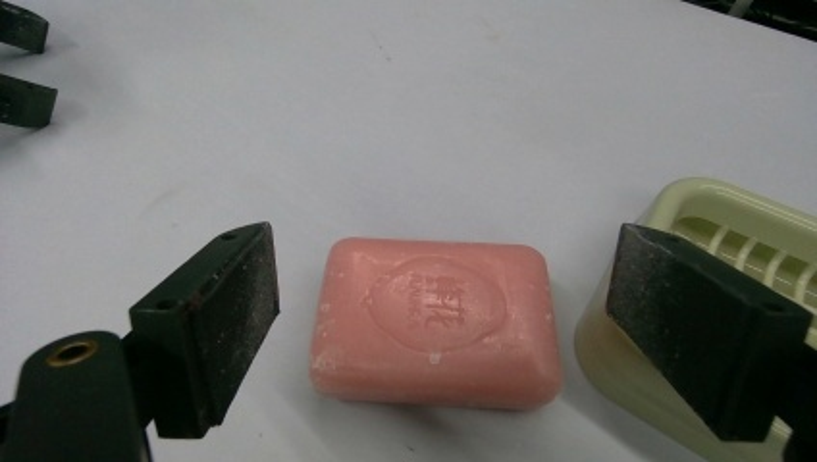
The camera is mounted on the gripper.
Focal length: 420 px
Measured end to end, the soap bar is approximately 7.4 cm.
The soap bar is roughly 5.1 cm across.
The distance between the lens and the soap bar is 12.8 cm.
